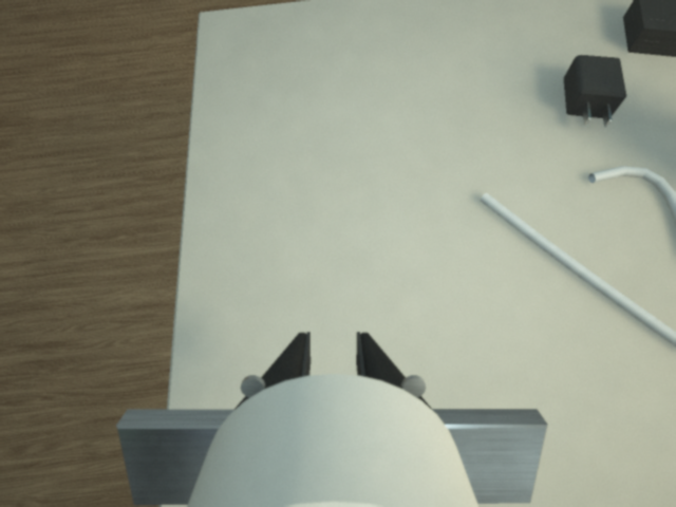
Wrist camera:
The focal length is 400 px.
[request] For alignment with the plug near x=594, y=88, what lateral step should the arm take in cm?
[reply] 17.0 cm to the right
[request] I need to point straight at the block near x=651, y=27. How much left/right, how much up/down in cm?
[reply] 23.0 cm to the right / 13.7 cm up
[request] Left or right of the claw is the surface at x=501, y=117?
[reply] right
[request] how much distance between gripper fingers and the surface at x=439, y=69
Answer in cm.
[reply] 25.4 cm
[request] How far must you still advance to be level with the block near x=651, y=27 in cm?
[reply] 20.1 cm
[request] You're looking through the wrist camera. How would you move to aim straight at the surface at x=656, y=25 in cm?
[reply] 23.4 cm to the right / 13.9 cm up
